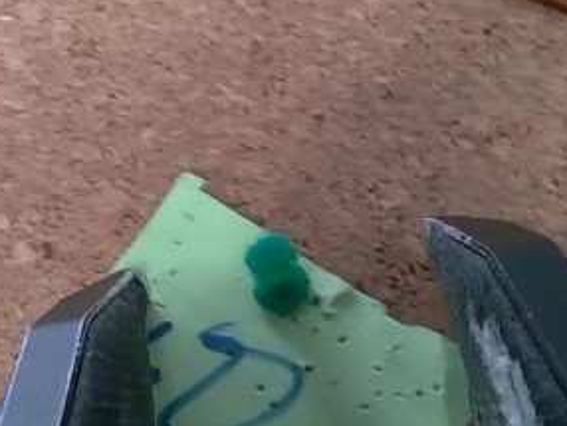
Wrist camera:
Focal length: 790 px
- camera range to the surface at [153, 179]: 0.122 m
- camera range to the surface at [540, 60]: 0.128 m
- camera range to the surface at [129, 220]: 0.119 m
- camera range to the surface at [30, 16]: 0.139 m
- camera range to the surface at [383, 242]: 0.115 m
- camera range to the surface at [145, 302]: 0.110 m
